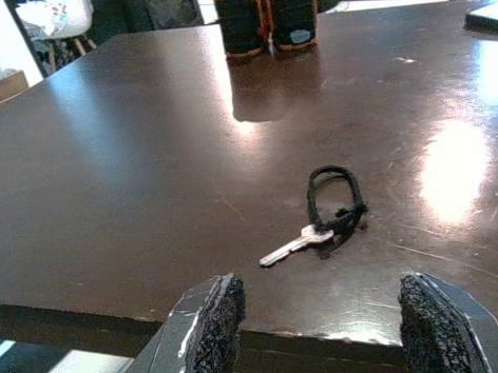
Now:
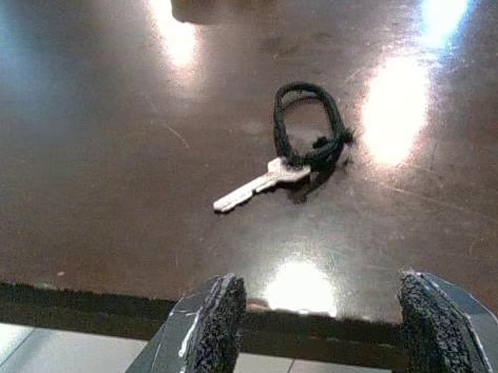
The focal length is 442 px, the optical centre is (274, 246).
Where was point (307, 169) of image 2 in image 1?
[331, 233]
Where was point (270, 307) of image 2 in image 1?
[297, 333]
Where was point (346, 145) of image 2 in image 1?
[363, 214]
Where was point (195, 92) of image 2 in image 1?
[249, 175]
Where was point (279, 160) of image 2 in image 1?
[310, 227]
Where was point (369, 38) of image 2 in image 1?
[388, 125]
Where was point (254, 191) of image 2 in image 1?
[290, 250]
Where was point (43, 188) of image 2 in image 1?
[138, 251]
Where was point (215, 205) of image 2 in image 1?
[261, 262]
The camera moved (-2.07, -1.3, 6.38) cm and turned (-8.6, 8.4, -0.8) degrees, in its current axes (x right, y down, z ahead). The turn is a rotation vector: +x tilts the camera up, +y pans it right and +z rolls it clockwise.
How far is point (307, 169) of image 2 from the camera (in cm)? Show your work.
Match in image 1: (331, 233)
Lens distortion: small
Without the rotation = (331, 233) rotated by (8.6, -8.4, 0.8) degrees = (267, 166)
Parallax in x = 267 - 307 = -40 px
Pixels from centre = 267 - 274 = -7 px
Depth = (focal length × move right - pixels from centre × move ahead) / parallax = (442 × (-2.07) - (-7) × 6.38) / (-40) = (-914.94 - (-44.66)) / (-40) = -870.28 / (-40) = 21.8 cm
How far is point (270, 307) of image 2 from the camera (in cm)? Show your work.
Match in image 1: (297, 333)
Lens distortion: small
Without the rotation = (297, 333) rotated by (8.6, -8.4, 0.8) degrees = (231, 265)
Parallax in y = 265 - 307 = -42 px
Pixels from centre = 265 - 246 = 19 px
Depth = (focal length × move down - pixels from centre × move ahead) / parallax = (442 × (-1.3) - 19 × 6.38) / (-42) = (-574.6 - 121.22) / (-42) = -695.82 / (-42) = 16.6 cm
